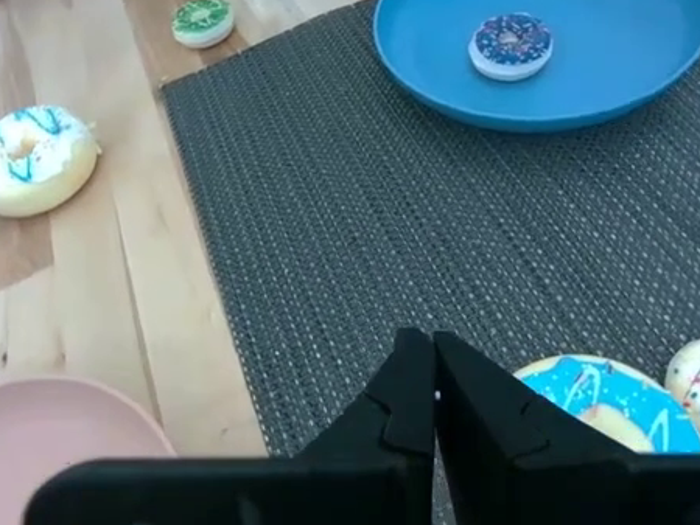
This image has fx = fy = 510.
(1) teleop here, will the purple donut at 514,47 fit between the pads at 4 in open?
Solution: Yes
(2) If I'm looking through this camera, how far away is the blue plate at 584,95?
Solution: 11.8 in
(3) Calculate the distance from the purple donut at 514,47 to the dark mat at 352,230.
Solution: 6.0 in
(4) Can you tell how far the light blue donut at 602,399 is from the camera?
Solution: 7.7 in
